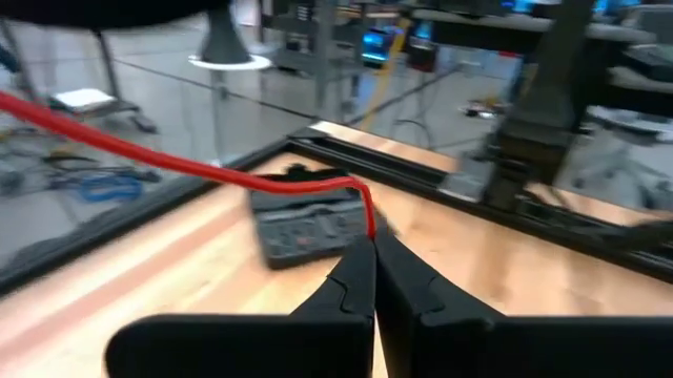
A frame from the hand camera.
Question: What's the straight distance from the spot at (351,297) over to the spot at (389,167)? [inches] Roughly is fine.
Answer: Roughly 20 in.

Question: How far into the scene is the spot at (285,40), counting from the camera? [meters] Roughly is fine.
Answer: The camera is 3.52 m from the spot at (285,40).

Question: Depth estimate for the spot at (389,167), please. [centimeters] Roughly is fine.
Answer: Approximately 57 cm.

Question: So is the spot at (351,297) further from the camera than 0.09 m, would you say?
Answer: No

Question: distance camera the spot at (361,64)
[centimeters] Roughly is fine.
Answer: I'd estimate 311 cm.

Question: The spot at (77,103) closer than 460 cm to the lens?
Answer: Yes

